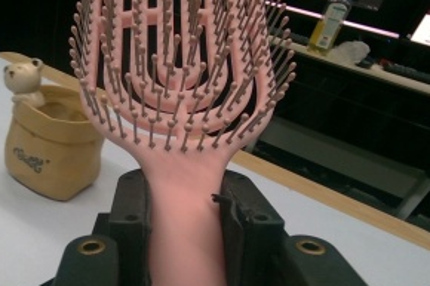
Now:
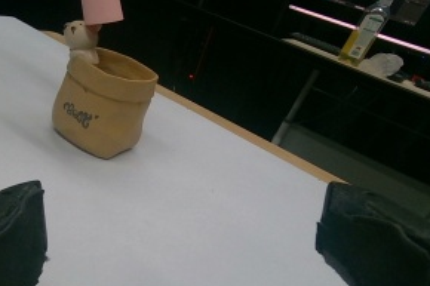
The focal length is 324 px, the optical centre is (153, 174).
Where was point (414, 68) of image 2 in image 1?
[381, 52]
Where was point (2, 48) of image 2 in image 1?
out of view
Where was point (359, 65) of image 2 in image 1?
[328, 55]
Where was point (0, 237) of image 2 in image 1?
on the gripper
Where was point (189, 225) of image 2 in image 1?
hidden
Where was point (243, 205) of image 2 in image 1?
hidden
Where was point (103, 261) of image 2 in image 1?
out of view
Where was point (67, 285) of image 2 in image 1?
out of view
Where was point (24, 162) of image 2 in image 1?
out of view
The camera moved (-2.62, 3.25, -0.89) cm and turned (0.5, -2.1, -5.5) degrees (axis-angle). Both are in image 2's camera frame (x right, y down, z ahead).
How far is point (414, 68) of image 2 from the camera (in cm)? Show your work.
Same point in image 1: (381, 52)
Lens distortion: small
Without the rotation = (381, 52) rotated by (-0.5, 2.1, 5.5) degrees = (409, 75)
Disparity in y = 75 - 68 = 7 px, too small to triangulate
Depth by eye ≈ 128.6 cm
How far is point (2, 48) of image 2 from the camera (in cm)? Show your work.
Same point in image 1: out of view, so can't triangulate
Depth by eye ≈ 45.3 cm
